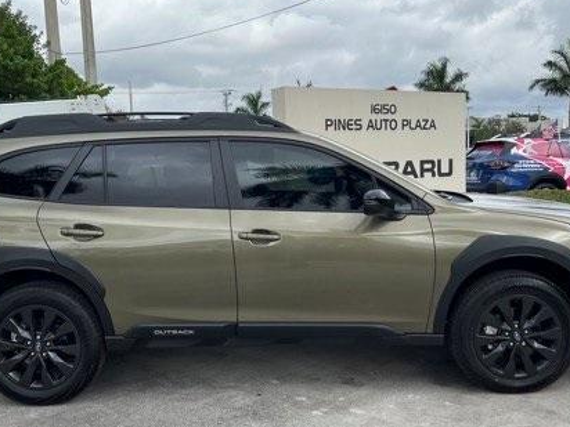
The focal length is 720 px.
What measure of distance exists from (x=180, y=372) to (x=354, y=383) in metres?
1.19

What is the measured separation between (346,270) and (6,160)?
2.14 m

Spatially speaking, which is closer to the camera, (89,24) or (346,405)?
(346,405)

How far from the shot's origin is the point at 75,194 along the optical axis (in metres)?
4.25

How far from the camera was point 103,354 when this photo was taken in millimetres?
4283

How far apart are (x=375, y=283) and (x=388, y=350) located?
3.94ft

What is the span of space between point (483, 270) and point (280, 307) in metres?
1.22

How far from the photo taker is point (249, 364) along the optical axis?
197 inches

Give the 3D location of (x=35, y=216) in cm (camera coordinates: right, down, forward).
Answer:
(-146, 2, 417)

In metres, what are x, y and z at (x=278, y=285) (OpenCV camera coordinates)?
(-0.04, 0.42, 4.18)

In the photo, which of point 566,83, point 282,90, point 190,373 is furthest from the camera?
point 566,83

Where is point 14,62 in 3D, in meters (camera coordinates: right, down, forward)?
(-7.49, -4.17, 19.85)

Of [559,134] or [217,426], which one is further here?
[559,134]

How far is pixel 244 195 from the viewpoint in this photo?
168 inches

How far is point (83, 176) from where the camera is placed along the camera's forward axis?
4281 millimetres

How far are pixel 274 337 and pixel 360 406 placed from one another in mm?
640

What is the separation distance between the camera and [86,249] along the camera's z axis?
4118 millimetres

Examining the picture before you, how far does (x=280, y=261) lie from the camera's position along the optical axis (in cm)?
416

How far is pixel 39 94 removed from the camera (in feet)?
67.3

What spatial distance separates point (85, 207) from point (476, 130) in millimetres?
57263

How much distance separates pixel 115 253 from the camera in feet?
13.5

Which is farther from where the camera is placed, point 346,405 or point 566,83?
point 566,83

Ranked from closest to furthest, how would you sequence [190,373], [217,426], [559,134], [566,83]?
[217,426], [190,373], [559,134], [566,83]
